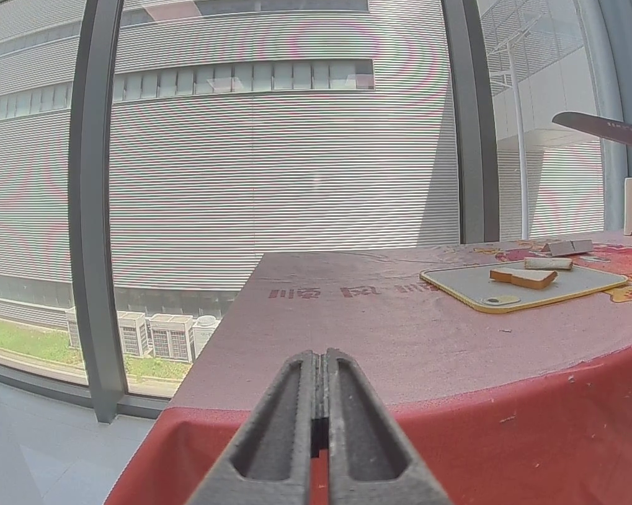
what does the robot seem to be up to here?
it looks like it's getting ready to pick up or move the small items on the table.
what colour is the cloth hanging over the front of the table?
red
Answer this for the image: the grey block at pixel [566, 246] closer to the camera than the spot at pixel [364, 170]? Return a boolean.
true
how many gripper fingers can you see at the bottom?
there are two gripper fingers.
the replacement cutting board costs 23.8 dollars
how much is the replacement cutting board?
it costs 23.8 dollars.
